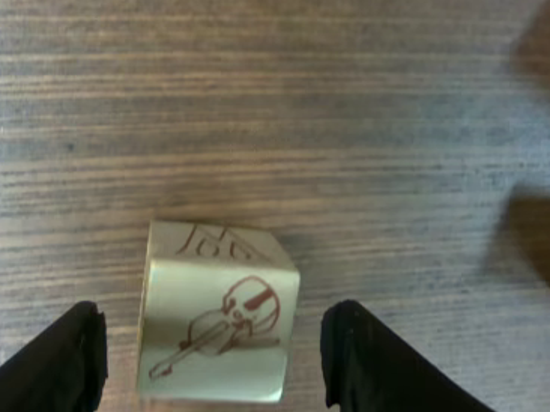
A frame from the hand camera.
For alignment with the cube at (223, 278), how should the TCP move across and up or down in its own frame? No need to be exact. Right 0 cm and up 1 cm.
